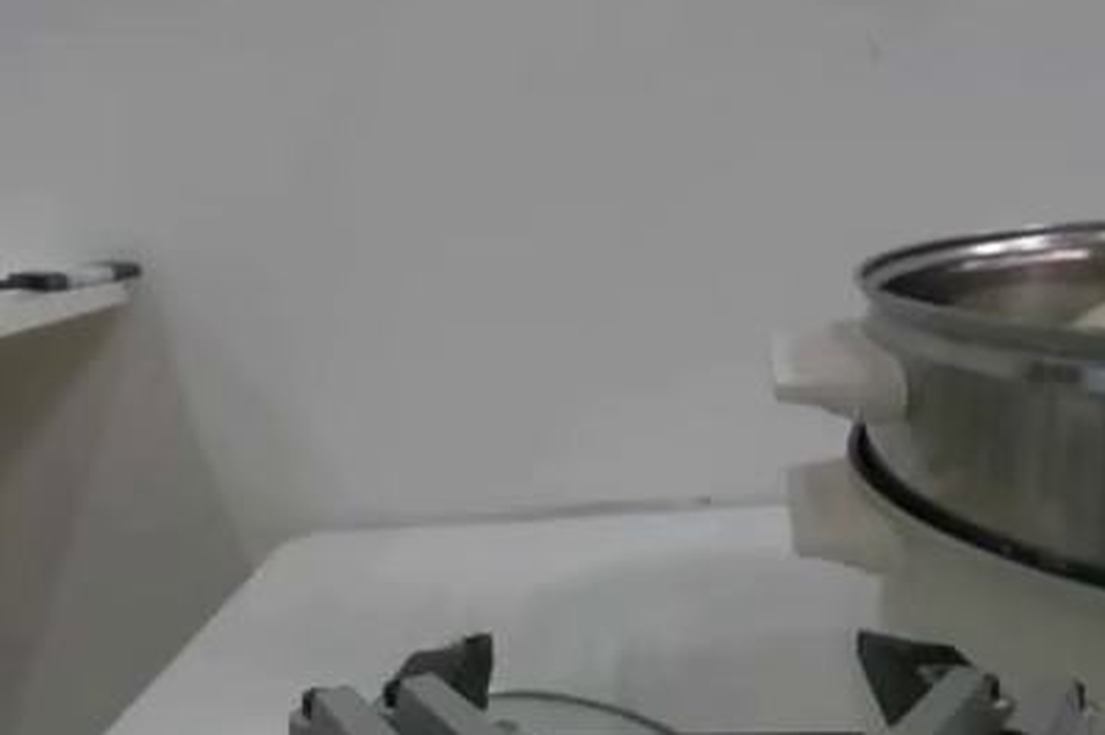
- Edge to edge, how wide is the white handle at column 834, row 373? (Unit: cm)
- Approximately 4.6 cm.
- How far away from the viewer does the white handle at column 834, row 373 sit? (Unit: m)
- Approximately 0.323 m.
